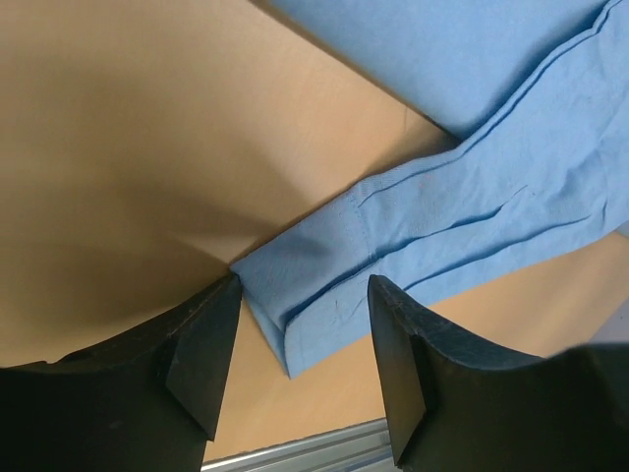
Which lies at the greater depth: the surface at 84,47 or the surface at 365,150?
The surface at 365,150
For this image, determine the depth of the surface at 419,369. Measure in cm.
Approximately 7.6 cm
depth from camera for the surface at 174,185
Measure in cm.
Approximately 11.7 cm
From this vantage point, how far off is the surface at 31,45, in cm?
Approximately 8.3 cm
